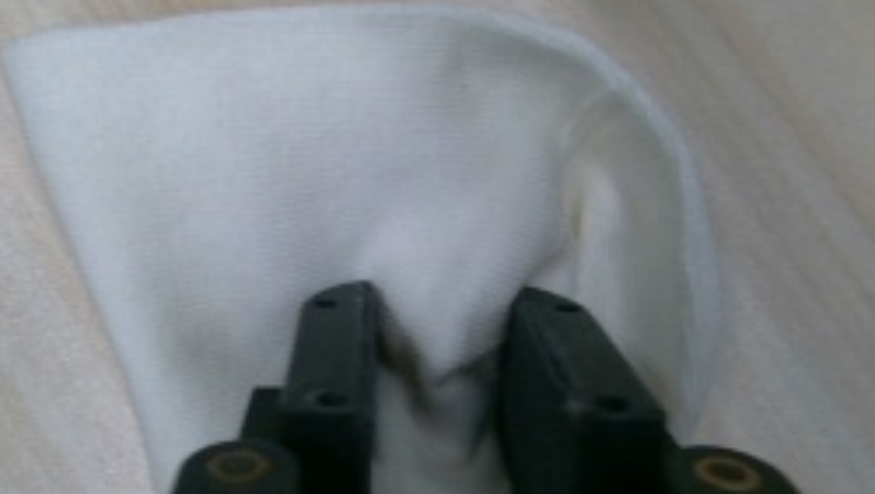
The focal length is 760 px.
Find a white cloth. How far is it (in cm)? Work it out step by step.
Position in the image: (418, 148)
Edge pixels: (132, 376), (689, 167)
Size in the image = sqrt((689 - 132)^2 + (376 - 167)^2) = 595 px
Actual size: about 7.8 cm
Depth = focal length * actual size / size in the image = 760 * 7.8 / 595 = 10.0 cm
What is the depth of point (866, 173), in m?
0.12
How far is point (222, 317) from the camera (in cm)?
9.5
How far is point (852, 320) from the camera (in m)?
0.12
